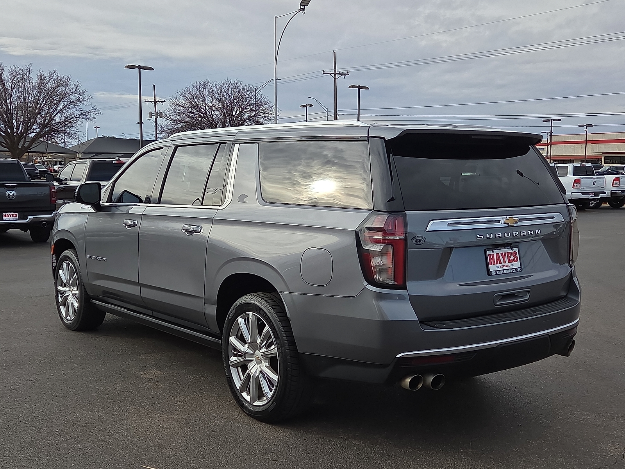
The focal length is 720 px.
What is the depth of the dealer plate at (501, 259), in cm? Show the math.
Endpoints: (487, 262), (519, 258)
Physical span ≈ 19.2 cm
Span in pixels = √((519 − 487)² + (262 − 258)²) = 32 px
Distance = focal length × physical span / span in pixels = 720 × 19.2 / 32 = 432.0 cm
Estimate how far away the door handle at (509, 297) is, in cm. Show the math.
Endpoints: (493, 300), (529, 295)
Physical span ≈ 21.6 cm
Span in pixels = √((529 − 493)² + (300 − 295)²) = 36 px
Distance = focal length × physical span / span in pixels = 720 × 21.6 / 36 = 432.0 cm
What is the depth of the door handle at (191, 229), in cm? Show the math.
Endpoints: (182, 229), (201, 229)
Physical span ≈ 14.1 cm
Span in pixels = 201 − 182 = 19 px
Distance = focal length × physical span / span in pixels = 720 × 14.1 / 19 = 534.3 cm
